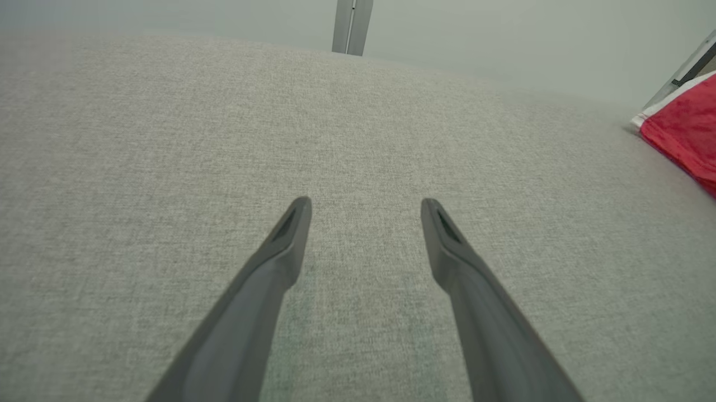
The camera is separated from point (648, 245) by 19cm.
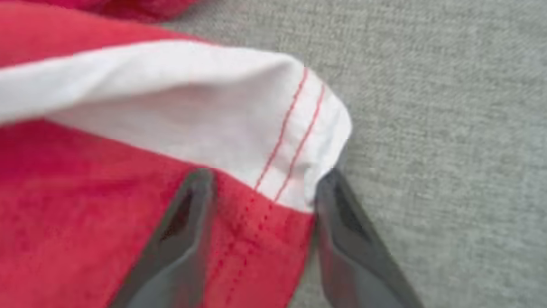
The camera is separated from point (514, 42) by 10cm.
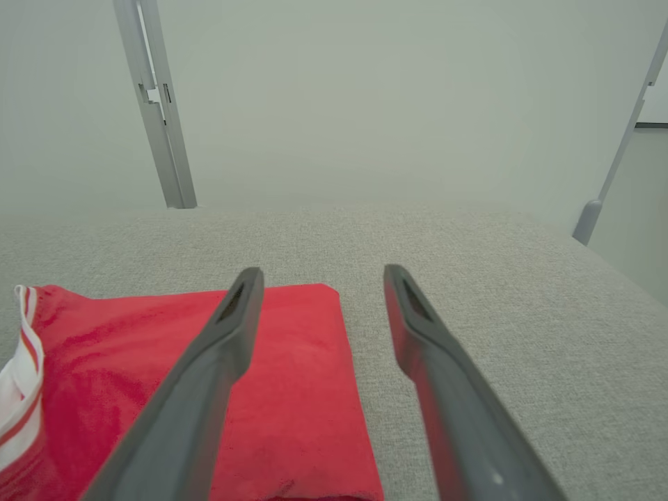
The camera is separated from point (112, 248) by 36cm.
